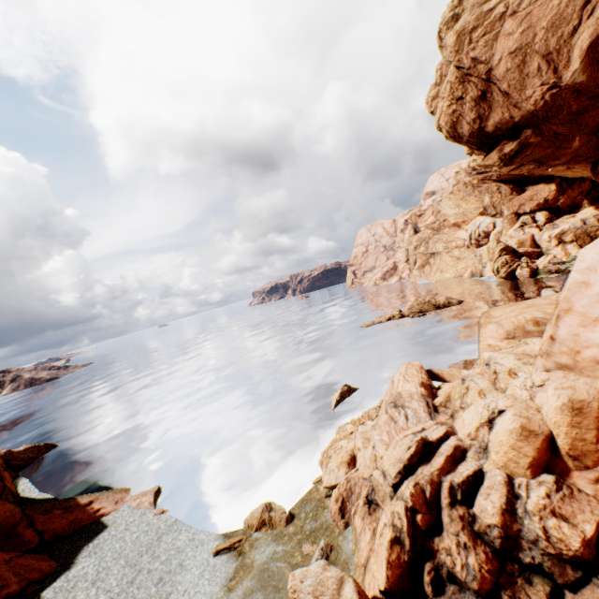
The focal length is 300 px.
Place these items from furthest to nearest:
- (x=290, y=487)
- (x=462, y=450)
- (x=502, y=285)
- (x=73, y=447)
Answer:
(x=502, y=285) → (x=73, y=447) → (x=290, y=487) → (x=462, y=450)

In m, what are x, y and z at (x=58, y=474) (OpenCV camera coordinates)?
(-22.95, 16.71, 28.52)

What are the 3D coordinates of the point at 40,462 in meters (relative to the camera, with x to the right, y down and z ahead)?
(-28.38, 17.91, 32.84)

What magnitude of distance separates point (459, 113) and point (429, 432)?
123ft

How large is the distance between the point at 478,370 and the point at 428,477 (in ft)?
18.1

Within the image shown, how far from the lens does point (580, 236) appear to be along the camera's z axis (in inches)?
2055

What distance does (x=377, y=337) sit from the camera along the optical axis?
145ft

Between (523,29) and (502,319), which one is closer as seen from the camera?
(502,319)

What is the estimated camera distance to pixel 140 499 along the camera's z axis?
20.4 metres

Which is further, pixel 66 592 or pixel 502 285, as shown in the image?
pixel 502 285

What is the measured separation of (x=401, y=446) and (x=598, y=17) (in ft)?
112

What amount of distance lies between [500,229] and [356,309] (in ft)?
119

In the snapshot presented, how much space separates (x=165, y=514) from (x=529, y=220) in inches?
2957

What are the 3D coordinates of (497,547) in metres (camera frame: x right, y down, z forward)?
(5.42, 6.81, 8.20)

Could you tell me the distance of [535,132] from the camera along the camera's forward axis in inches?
1177

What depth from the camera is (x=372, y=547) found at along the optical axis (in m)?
10.1

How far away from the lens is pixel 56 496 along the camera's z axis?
24469 millimetres

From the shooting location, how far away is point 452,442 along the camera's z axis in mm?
10148

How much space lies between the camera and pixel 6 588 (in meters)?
12.3

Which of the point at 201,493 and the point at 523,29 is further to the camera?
the point at 523,29

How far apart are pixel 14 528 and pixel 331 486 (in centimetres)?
1757

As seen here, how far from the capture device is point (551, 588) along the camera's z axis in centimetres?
778

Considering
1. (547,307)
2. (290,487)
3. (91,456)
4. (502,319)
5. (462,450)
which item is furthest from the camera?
(91,456)
